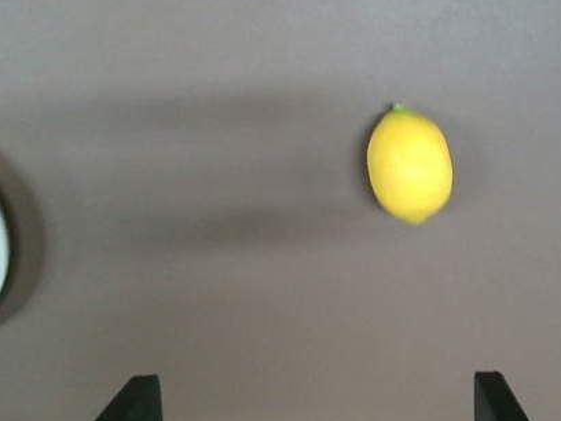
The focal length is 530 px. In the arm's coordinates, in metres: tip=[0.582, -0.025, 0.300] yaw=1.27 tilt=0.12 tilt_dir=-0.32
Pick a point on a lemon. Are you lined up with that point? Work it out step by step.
Lemon: at (407, 153)
Where the gripper would land: (338, 177)
Error right in the picture: about 0.052 m
Error up in the picture: about 0.029 m
Picture right, in the arm's axes = (cos(yaw), sin(yaw)) = (cos(1.27), sin(1.27)) = (0.296, 0.955)
Picture up, in the arm's axes = (-sin(yaw), cos(yaw)) = (-0.955, 0.296)
Move = error right * picture right + error up * picture up = 0.052 * (0.296, 0.955) + 0.029 * (-0.955, 0.296) = (-0.012, 0.058) m
Goal = tip + move = (0.582, -0.025) + (-0.012, 0.058) = (0.570, 0.033) m
Length of the move = sqrt((-0.012)^2 + 0.058^2) = 0.059 m
Lined up (within 0.02 m)? 0.059 >= 0.02, so no
